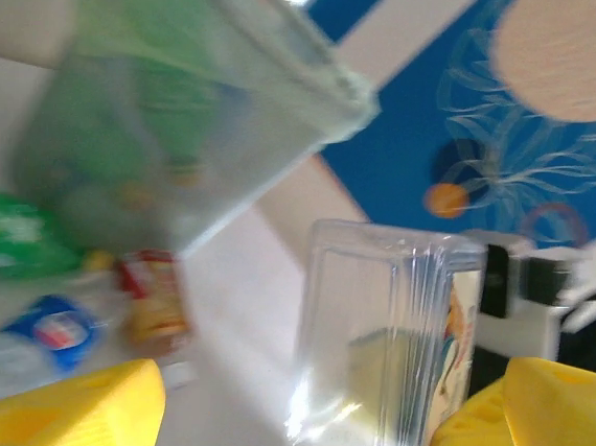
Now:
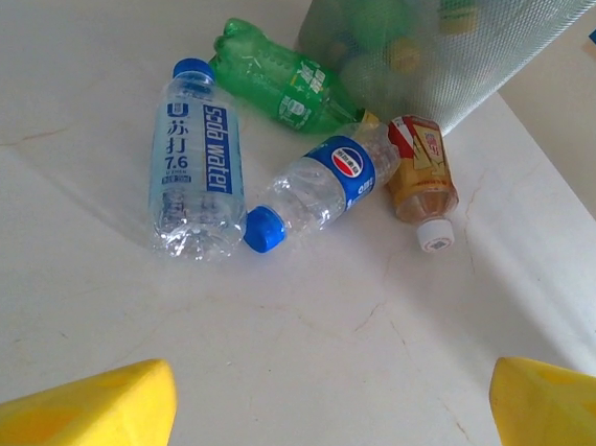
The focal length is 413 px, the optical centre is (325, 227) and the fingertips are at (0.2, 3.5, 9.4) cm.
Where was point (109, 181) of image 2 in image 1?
out of view
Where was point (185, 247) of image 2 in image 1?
out of view
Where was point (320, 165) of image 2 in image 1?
[23, 343]
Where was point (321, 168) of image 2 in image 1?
[23, 348]
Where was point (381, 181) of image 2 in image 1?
[110, 326]
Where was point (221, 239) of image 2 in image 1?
out of view
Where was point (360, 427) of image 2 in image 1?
out of view
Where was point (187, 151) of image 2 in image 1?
out of view
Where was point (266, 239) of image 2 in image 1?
out of view
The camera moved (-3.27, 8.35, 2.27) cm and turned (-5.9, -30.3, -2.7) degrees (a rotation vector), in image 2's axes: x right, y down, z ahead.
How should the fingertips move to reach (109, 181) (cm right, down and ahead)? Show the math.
Match in image 1: out of view, so can't triangulate
Depth ≈ 28.0 cm
Right of the camera ≈ -14.8 cm
Down from the camera ≈ -3.1 cm
From the fingertips = (right, down, depth) - fingertips = (-14.8, -3.1, 28.0) - (0.2, 3.5, 9.4) = (-15.0, -6.6, 18.6) cm
Between the fingers? no
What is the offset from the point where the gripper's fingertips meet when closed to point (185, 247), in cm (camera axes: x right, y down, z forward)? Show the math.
Match in image 1: out of view, so can't triangulate
Depth ≈ 26.0 cm
Right of the camera = (x - centre x) · depth / focal length = (185 - 325) · 26.0 / 413 = -8.8 cm
Down from the camera = (y - centre y) · depth / focal length = (247 - 227) · 26.0 / 413 = 1.3 cm
From the fingertips = (right, down, depth) - fingertips = (-8.8, 1.3, 26.0) - (0.2, 3.5, 9.4) = (-9.0, -2.2, 16.6) cm
Between the fingers? no
